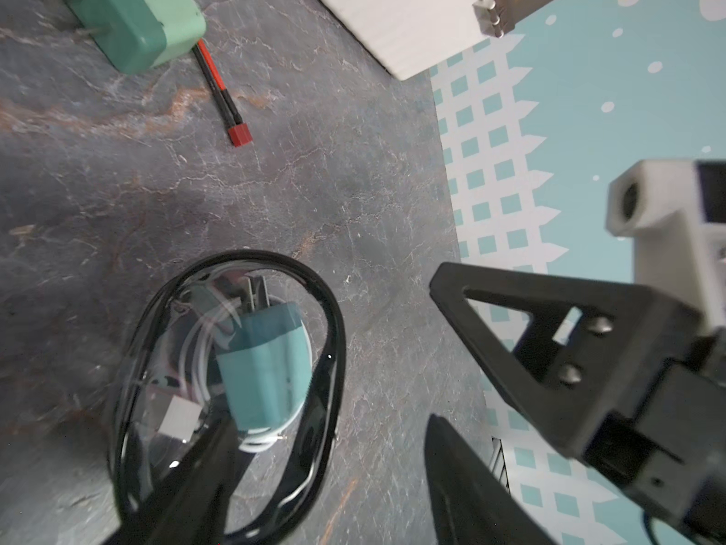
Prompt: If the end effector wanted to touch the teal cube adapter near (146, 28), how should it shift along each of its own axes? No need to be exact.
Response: 8cm left; 11cm up; 10cm forward.

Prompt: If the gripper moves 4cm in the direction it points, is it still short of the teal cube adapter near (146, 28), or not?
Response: Yes.

